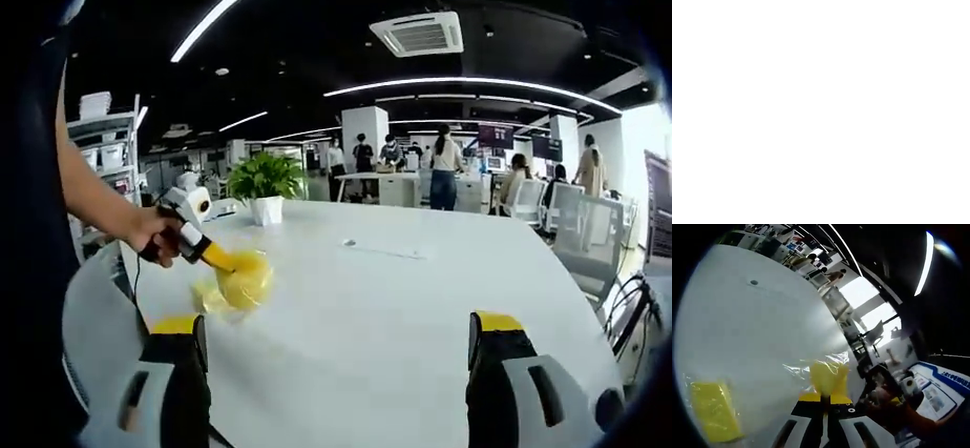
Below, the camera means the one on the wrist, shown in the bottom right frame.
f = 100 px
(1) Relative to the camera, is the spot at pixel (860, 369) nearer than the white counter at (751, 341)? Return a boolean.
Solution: False
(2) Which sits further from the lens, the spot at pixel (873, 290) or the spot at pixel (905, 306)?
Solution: spot at pixel (873, 290)
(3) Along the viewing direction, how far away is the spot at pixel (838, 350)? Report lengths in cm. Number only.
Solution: 49.8
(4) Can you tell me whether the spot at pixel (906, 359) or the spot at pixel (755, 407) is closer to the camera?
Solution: spot at pixel (755, 407)
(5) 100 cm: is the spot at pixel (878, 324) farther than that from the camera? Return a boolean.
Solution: False
